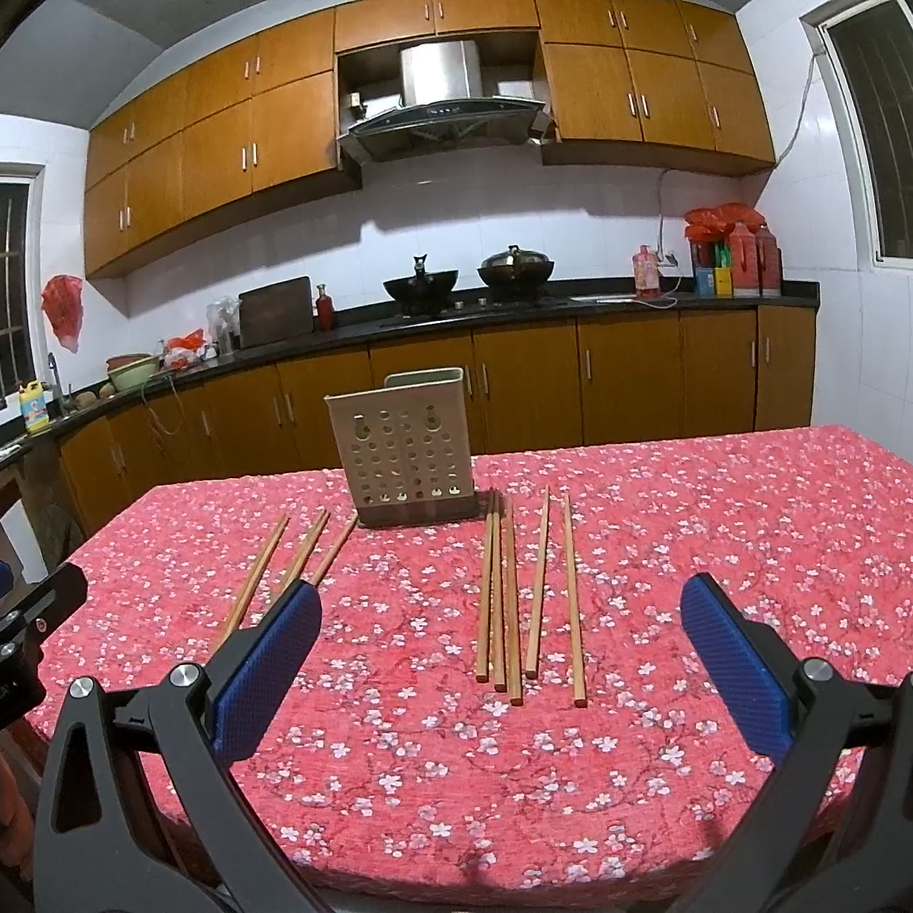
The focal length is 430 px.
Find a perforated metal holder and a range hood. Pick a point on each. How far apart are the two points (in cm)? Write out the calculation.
Perforated metal holder: pixel (403, 445), depth ≈ 41.1 cm
Range hood: pixel (446, 112), depth ≈ 129.9 cm
Difference across the image ≈ 134.3 cm
Depth difference = 129.9 − 41.1 = 88.8 cm
Distance = √(difference across the image² + depth difference²) = √(134.3² + 88.8²) = 161.0 cm
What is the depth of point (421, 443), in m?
0.411
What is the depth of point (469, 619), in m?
0.301
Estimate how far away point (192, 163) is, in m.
1.275
